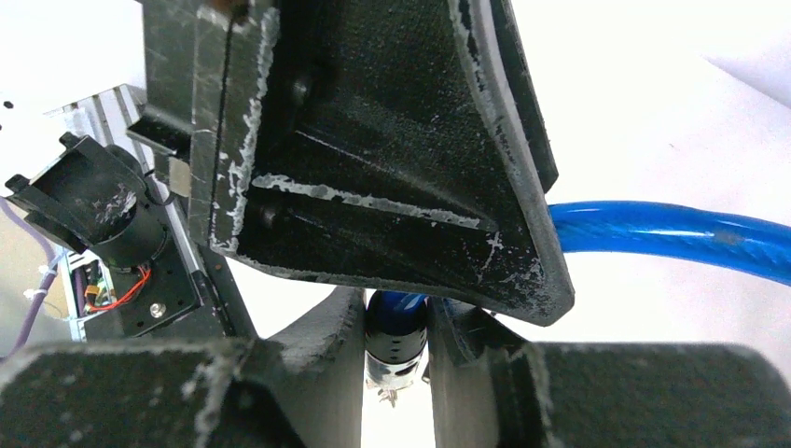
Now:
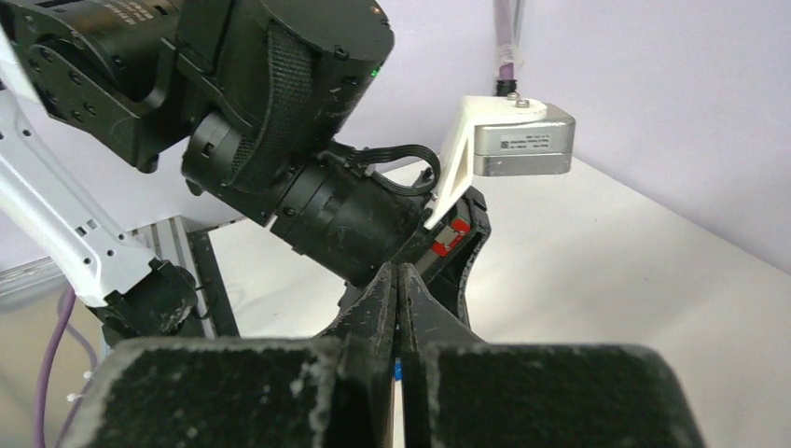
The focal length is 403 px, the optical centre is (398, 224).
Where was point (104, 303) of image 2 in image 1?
[10, 192]
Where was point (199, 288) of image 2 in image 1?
[158, 170]
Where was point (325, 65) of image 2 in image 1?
moved
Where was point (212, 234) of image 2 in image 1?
hidden
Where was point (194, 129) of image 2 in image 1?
moved
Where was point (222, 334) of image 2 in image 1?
[190, 221]
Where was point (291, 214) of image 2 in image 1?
moved
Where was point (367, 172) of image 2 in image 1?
moved
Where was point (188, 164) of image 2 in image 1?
moved
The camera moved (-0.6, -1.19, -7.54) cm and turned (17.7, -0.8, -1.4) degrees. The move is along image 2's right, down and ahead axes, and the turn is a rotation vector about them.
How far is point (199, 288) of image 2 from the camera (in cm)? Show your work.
In image 1: (158, 170)
Lens distortion: small
Without the rotation = (158, 170) rotated by (-17.7, 0.8, 1.4) degrees = (164, 290)
Disparity in x = 164 - 199 = -35 px
Pixels from centre = 164 - 398 = -234 px
Depth = (focal length · move right - pixels from centre · move ahead) / disparity = (403 · (-0.6) - (-234) · (-7.54)) / (-35) = (-241.8 - 1764.36) / (-35) = -2006.16 / (-35) = 57.3 cm
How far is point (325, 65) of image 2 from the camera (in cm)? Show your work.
In image 1: it moved, so can't triangulate
Depth by eye ≈ 14.1 cm
